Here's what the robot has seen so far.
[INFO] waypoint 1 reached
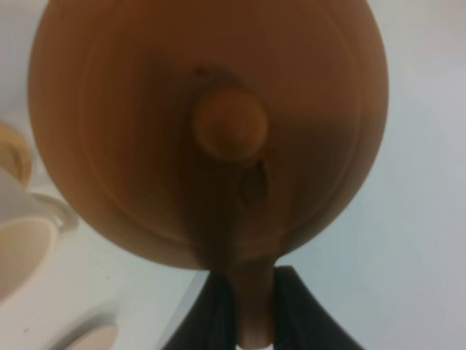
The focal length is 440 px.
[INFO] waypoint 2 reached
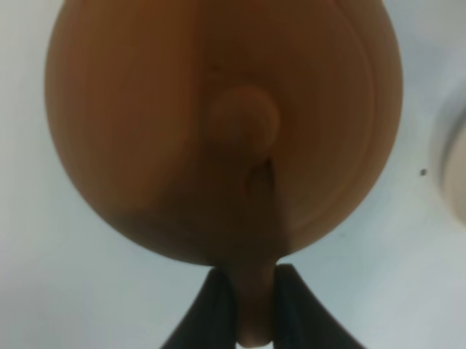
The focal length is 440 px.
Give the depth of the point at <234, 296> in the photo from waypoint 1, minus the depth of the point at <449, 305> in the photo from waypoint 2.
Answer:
-25.8cm
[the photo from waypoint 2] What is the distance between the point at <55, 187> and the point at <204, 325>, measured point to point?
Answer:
18.3cm
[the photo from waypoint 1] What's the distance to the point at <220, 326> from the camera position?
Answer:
8.7cm
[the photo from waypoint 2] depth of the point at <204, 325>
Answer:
8.7cm
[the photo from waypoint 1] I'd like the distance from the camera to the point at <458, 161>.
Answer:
46.9cm
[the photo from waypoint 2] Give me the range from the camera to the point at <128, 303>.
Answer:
27.5cm
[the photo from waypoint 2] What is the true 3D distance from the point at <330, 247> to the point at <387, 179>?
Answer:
6.0cm
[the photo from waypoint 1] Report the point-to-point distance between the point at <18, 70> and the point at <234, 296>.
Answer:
14.5cm
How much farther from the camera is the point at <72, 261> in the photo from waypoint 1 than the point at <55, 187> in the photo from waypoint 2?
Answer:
7.6cm
